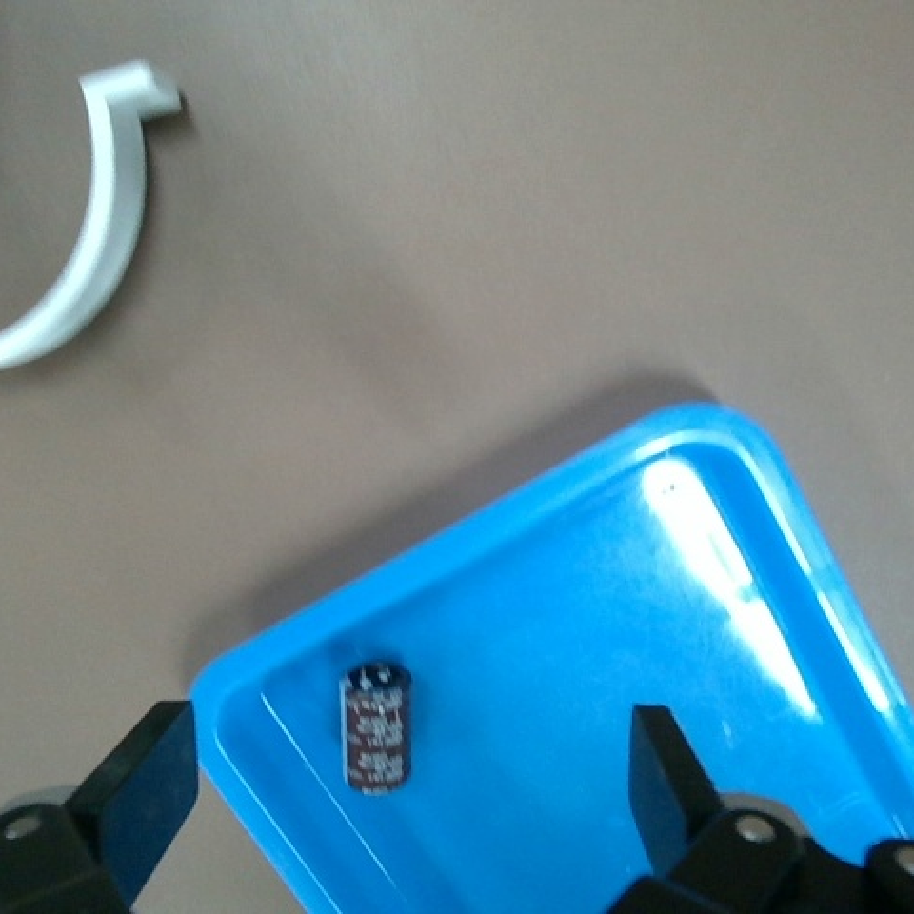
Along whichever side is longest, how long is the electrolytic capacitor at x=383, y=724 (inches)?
Approximately 2.0 in.
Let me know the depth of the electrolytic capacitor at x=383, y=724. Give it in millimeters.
Around 298 mm.
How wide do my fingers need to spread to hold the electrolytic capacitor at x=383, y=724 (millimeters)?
That'd be about 27 mm.
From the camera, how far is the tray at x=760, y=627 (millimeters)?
That's 316 mm.
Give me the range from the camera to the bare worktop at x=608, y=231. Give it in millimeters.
Looks like 287 mm.
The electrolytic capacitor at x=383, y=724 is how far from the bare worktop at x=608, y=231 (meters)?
The distance is about 0.215 m.
